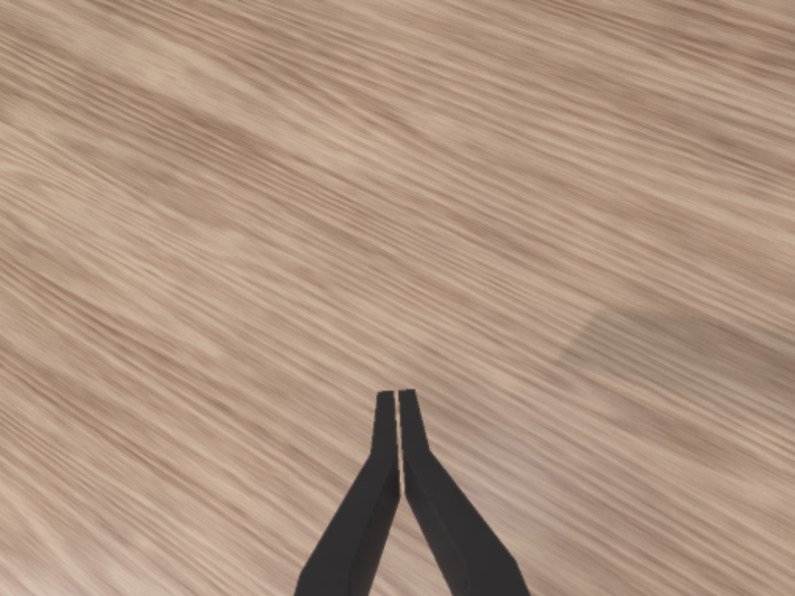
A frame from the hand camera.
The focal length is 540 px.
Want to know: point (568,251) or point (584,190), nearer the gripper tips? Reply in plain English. Should be point (568,251).
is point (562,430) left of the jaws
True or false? False.
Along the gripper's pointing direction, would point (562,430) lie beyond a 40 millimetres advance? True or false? False.
